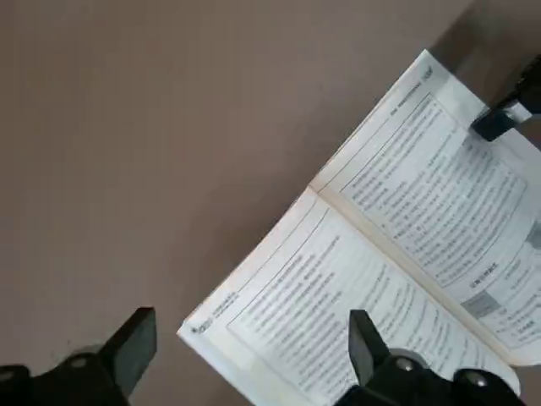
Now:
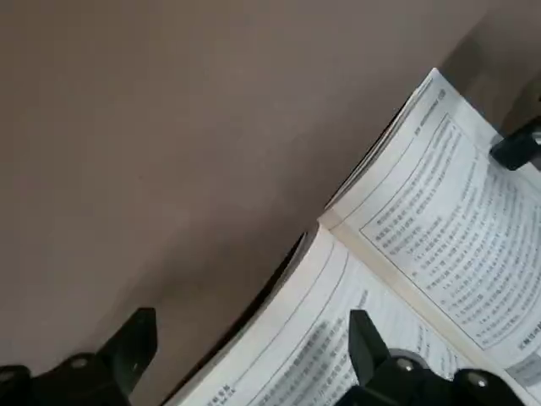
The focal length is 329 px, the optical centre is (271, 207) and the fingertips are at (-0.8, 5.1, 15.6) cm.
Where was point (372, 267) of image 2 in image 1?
[349, 219]
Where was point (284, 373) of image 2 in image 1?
[271, 287]
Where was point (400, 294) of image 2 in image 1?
[371, 240]
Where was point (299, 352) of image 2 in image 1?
[282, 274]
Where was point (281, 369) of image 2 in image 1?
[269, 284]
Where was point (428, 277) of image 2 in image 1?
[394, 229]
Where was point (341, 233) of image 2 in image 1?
[326, 194]
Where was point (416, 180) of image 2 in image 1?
[385, 152]
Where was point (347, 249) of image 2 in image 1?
[329, 206]
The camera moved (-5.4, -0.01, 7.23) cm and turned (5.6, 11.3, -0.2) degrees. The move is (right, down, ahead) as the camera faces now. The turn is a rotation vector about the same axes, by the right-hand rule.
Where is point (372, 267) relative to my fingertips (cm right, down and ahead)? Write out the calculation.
In image 1: (349, 219)
Lens distortion: small
Corrected for the turn = (349, 219) rotated by (-5.6, -11.3, 0.2) degrees = (283, 251)
Shift in x = 283 - 372 = -89 px
Pixels from centre = 283 - 271 = 12 px
Depth = (focal length * move right - pixels from centre * move ahead) / shift = (329 * (-5.4) - 12 * 7.23) / (-89) = (-1776.6 - 86.76) / (-89) = -1863.36 / (-89) = 20.9 cm
Right of the camera = (x - centre x) * depth / focal length = (372 - 271) * 20.9 / 329 = 6.4 cm
Down from the camera = (y - centre y) * depth / focal length = (267 - 207) * 20.9 / 329 = 3.8 cm
Offset = (right, down, depth) - fingertips = (6.4, 3.8, 20.9) - (-0.8, 5.1, 15.6) = (7.2, -1.3, 5.3) cm
Between the fingers? no
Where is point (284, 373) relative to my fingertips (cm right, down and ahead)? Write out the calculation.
In image 1: (271, 287)
Lens distortion: small
Corrected for the turn = (271, 287) rotated by (-5.6, -11.3, 0.2) degrees = (204, 324)
Shift in x = 204 - 284 = -80 px
Pixels from centre = 204 - 271 = -67 px
Depth = (focal length * move right - pixels from centre * move ahead) / shift = (329 * (-5.4) - (-67) * 7.23) / (-80) = (-1776.6 - (-484.41)) / (-80) = -1292.19 / (-80) = 16.2 cm
Right of the camera = (x - centre x) * depth / focal length = (284 - 271) * 16.2 / 329 = 0.6 cm
Down from the camera = (y - centre y) * depth / focal length = (373 - 207) * 16.2 / 329 = 8.2 cm
Offset = (right, down, depth) - fingertips = (0.6, 8.2, 16.2) - (-0.8, 5.1, 15.6) = (1.4, 3.1, 0.6) cm
Between the fingers? no
